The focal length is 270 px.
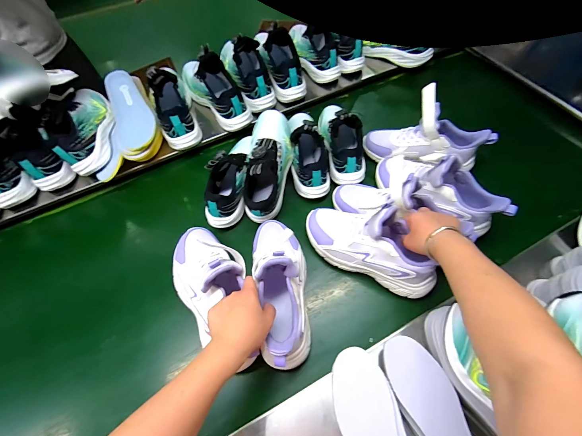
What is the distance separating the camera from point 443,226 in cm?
38.1

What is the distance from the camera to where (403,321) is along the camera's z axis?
45.5cm

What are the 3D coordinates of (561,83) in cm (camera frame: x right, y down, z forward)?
(77.3, -38.6, 76.1)

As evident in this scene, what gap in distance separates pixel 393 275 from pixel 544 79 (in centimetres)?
84.2

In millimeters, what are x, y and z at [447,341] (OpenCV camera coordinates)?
(199, 157, 338)

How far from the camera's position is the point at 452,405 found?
35.3 cm

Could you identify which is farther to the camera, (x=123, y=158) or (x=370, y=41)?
(x=370, y=41)

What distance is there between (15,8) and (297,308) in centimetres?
91.8

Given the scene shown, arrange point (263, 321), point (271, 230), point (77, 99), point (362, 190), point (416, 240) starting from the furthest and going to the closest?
point (77, 99), point (362, 190), point (271, 230), point (416, 240), point (263, 321)

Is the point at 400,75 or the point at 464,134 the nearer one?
the point at 464,134

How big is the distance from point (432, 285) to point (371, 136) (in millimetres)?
349

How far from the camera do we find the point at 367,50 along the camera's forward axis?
2.487ft

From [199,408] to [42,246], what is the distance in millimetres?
618

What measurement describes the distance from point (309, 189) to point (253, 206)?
0.129 metres

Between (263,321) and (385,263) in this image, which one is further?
(385,263)

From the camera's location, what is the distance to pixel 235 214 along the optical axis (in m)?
0.548

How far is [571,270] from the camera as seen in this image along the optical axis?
38.4cm

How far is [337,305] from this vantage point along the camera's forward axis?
48.4 centimetres

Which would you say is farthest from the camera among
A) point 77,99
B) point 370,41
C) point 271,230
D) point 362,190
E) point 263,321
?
point 370,41

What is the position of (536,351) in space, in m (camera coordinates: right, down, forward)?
(0.180, 0.098, 0.195)

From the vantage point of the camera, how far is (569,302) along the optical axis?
1.026 feet

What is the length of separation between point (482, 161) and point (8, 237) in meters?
1.196

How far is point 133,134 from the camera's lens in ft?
2.173
